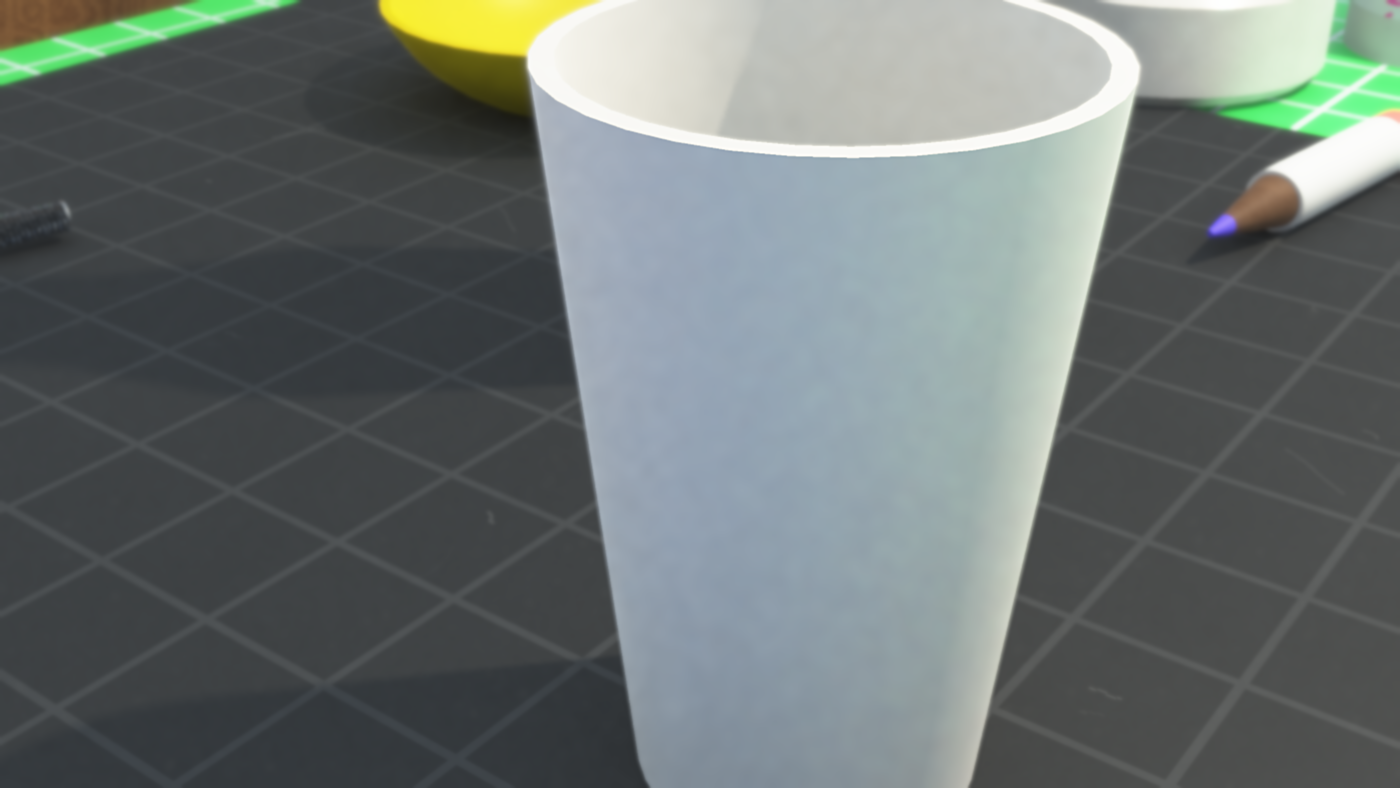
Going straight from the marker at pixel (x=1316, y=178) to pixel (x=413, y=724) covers 10.7 inches.
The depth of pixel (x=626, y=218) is 6.9 inches.
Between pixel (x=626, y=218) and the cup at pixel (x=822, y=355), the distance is 1.0 inches.
